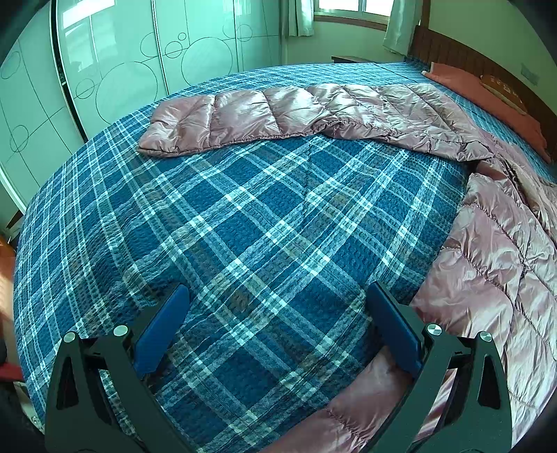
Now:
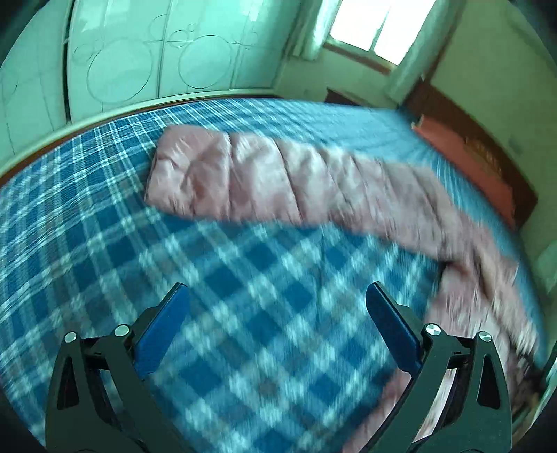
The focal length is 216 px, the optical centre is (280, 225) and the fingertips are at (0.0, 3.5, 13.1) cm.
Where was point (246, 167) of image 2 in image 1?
[227, 108]
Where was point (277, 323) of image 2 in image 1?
[256, 225]
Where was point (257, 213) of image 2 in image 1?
[234, 135]
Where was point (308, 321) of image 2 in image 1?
[294, 226]
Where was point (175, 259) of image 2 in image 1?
[162, 189]
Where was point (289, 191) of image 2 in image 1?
[270, 117]
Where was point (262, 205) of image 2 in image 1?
[239, 129]
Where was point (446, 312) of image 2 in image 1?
[481, 213]
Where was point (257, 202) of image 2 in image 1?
[234, 128]
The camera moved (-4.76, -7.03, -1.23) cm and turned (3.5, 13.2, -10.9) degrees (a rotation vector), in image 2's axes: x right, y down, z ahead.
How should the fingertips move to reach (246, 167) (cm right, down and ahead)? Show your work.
Same point in image 1: (227, 108)
Lens distortion: too large to triangulate
Depth ≈ 20.6 cm
Right of the camera ≈ -3.4 cm
Down from the camera ≈ -5.7 cm
Offset = (right, down, depth) - fingertips = (-3.4, -5.7, 20.6) - (0.0, 3.5, 13.1) = (-3.4, -9.2, 7.5) cm
Between the fingers? no
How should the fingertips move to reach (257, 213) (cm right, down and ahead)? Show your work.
Same point in image 1: (234, 135)
Lens distortion: small
Corrected for the turn = (234, 135) rotated by (-3.5, -13.2, 10.9) degrees = (199, 132)
Parallax in y = 132 - 213 = -81 px
Pixels from centre = 132 - 225 = -93 px
Depth = (focal length × move down - pixels from centre × move ahead) / parallax = (216 × (-7.03) - (-93) × (-1.23)) / (-81) = (-1518.48 - 114.39) / (-81) = -1632.87 / (-81) = 20.2 cm
Right of the camera = (x - centre x) × depth / focal length = (257 - 280) × 20.2 / 216 = -2.2 cm
Down from the camera = (y - centre y) × depth / focal length = (213 - 225) × 20.2 / 216 = -1.1 cm
Offset = (right, down, depth) - fingertips = (-2.2, -1.1, 20.2) - (0.0, 3.5, 13.1) = (-2.2, -4.6, 7.1) cm
Between the fingers? no
